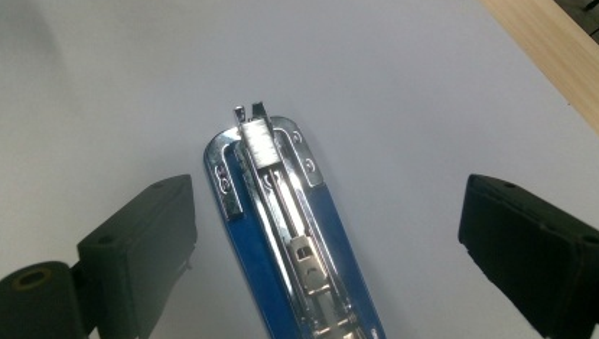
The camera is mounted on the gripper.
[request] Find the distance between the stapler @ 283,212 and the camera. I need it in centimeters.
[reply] From where the picture was taken, the stapler @ 283,212 is about 14.1cm away.
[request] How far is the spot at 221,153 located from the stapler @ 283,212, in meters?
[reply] The segment joining the spot at 221,153 and the stapler @ 283,212 has a length of 0.049m.
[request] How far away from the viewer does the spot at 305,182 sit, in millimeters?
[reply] The z-distance from the camera to the spot at 305,182 is 160mm.
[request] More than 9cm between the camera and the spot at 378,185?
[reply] yep
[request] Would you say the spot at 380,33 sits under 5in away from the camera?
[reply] nope
